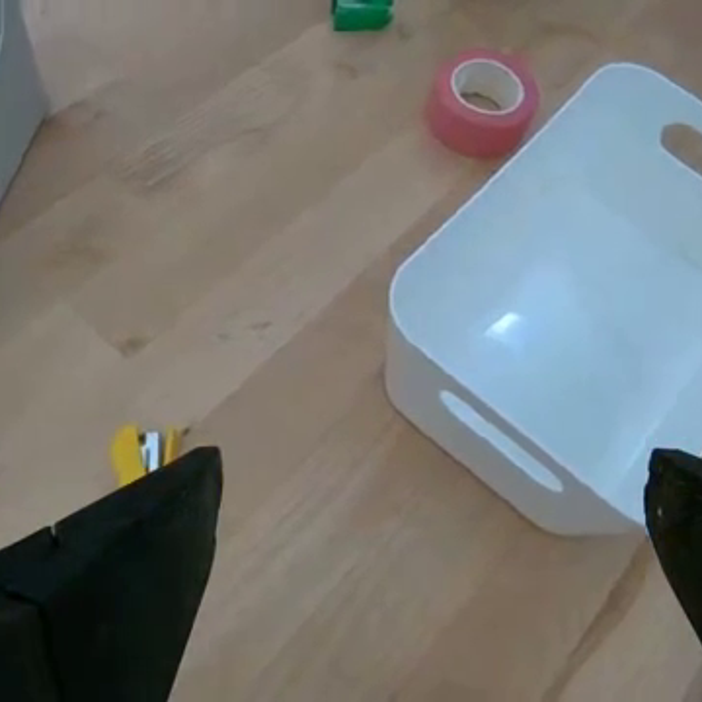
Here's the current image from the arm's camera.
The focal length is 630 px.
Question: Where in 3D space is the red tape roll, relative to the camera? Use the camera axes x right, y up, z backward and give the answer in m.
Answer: (0.061, 0.128, -0.354)

